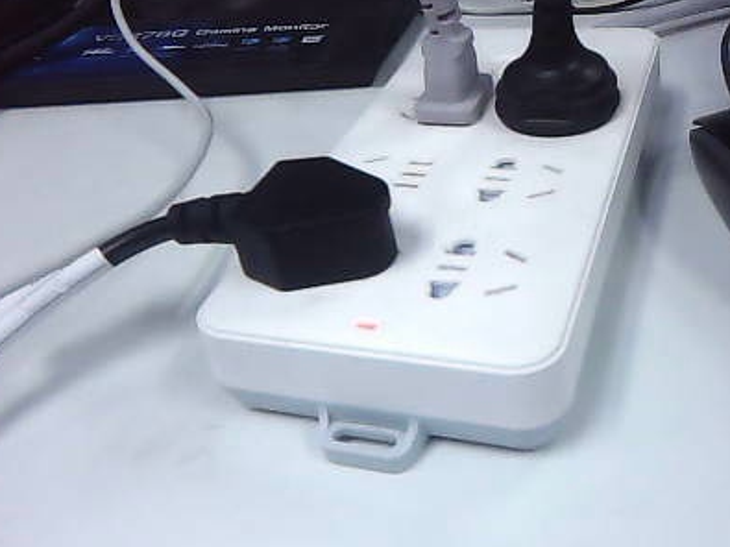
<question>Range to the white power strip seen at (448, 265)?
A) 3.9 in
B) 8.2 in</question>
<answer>B</answer>
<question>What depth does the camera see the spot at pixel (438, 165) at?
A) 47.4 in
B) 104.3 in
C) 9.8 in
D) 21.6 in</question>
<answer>C</answer>
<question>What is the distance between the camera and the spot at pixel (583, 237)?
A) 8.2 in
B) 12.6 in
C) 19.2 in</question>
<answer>A</answer>
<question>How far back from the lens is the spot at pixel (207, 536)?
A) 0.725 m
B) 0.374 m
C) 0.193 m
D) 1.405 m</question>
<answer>C</answer>
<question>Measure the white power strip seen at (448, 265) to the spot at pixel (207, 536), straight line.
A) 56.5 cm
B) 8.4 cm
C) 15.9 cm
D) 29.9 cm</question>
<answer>B</answer>
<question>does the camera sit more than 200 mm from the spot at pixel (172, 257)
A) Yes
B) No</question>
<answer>A</answer>
